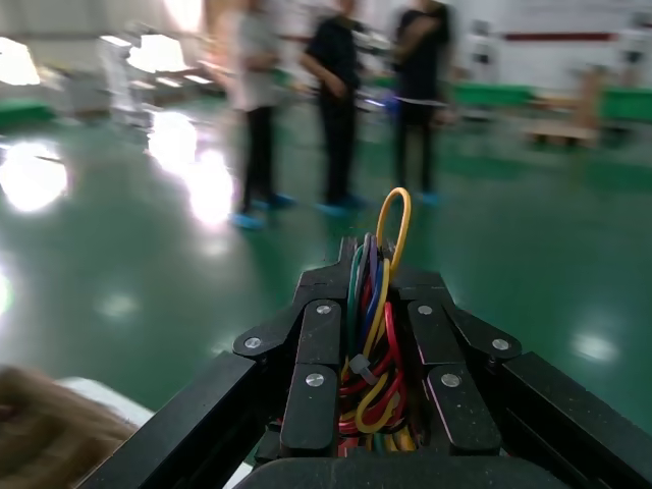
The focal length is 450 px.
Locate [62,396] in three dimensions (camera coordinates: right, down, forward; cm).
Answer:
(-30.4, 17.6, 51.5)

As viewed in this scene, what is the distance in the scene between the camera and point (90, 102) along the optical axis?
6087 mm

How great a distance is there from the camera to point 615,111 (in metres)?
4.769

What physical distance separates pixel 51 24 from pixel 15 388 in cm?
667.7

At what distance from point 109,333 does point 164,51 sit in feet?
16.797

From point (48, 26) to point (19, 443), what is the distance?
676.0 centimetres

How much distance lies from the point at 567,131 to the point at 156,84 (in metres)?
5.184

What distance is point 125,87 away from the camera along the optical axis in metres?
5.838

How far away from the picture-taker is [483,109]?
519.1 cm

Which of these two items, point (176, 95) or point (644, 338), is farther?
point (176, 95)

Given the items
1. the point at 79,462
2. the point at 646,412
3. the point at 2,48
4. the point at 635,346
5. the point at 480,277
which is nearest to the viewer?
the point at 79,462

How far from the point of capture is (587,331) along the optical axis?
1976mm

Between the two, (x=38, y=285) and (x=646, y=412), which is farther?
(x=38, y=285)

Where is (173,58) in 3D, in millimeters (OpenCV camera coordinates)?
(-2072, -2536, 6116)

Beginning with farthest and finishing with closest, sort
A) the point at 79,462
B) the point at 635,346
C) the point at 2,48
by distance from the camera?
the point at 2,48 > the point at 635,346 > the point at 79,462

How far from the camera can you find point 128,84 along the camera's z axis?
19.151 ft

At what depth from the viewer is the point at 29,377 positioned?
1.821 feet

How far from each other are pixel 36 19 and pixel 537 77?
614.6 centimetres

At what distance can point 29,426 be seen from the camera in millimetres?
511

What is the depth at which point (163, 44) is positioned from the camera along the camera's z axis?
5.988m

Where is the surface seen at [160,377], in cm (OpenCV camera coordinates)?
(-66.1, 53.3, 178.4)

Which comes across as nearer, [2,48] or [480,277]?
[480,277]

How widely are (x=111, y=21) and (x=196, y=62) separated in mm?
1143
